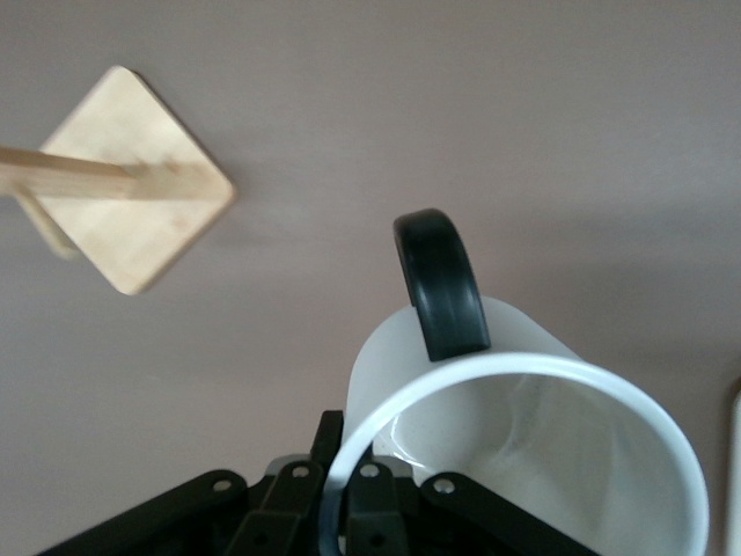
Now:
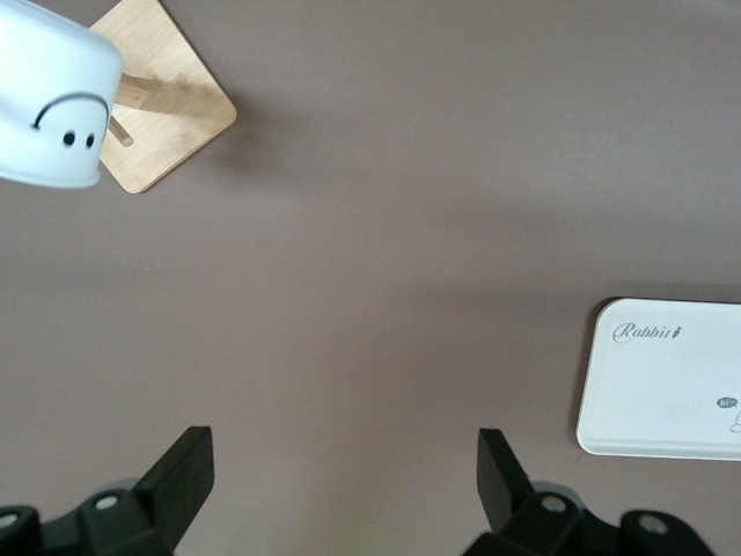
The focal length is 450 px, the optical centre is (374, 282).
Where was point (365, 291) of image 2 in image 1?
hidden
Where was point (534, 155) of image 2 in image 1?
[610, 194]
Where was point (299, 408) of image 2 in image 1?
hidden
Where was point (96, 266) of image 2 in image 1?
[96, 379]
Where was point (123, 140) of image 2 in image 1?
[110, 236]
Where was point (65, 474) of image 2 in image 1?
out of view
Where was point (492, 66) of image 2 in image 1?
[540, 90]
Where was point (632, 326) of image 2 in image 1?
out of view
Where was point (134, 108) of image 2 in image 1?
[119, 199]
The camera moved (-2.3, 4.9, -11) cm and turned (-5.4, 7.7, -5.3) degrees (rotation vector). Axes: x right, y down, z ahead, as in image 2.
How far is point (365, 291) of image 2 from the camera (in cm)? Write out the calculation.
In image 1: hidden, so can't triangulate
Depth ≈ 56.1 cm
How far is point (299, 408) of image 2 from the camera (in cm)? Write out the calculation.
In image 1: hidden, so can't triangulate
Depth ≈ 59.7 cm
